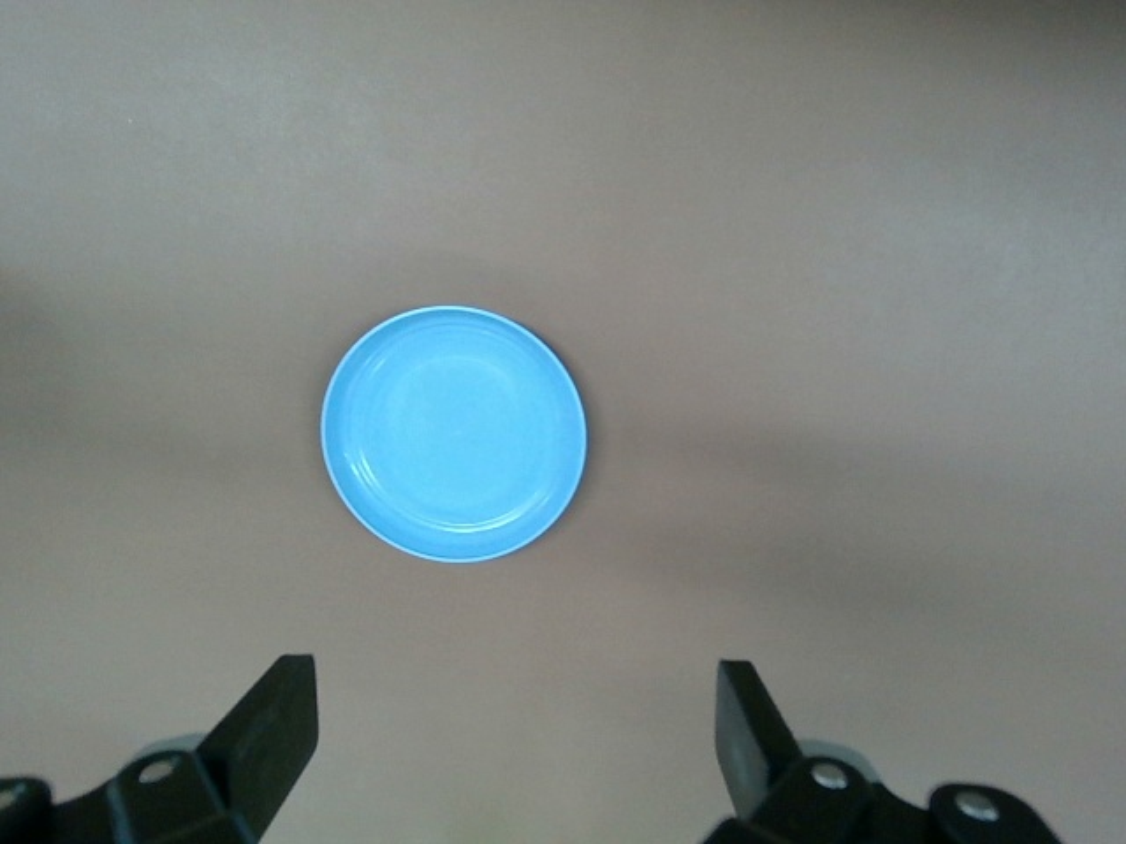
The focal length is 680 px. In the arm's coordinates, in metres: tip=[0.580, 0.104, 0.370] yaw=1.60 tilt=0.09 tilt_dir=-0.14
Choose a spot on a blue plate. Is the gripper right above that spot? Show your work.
Blue plate: pixel (451, 421)
Spot straight below the gripper: (554, 408)
Gap right in the image ≈ -0.080 m
Gap up in the image ≈ -0.010 m
Image right, in the arm's axes = (cos(yaw), sin(yaw)) = (cos(1.60), sin(1.60)) = (-0.029, 1.000)
Image up, in the arm's axes = (-sin(yaw), cos(yaw)) = (-1.000, -0.029)
Move = gap right * image right + gap up * image up = -0.080 * (-0.029, 1.000) + (-0.010) * (-1.000, -0.029) = (0.012, -0.080) m
New position = tip + move = (0.580, 0.104) + (0.012, -0.080) = (0.592, 0.024) m
Distance to move = sqrt(0.012^2 + (-0.080)^2) = 0.081 m
Lined up (within 0.02 m)? 0.081 >= 0.02, so no
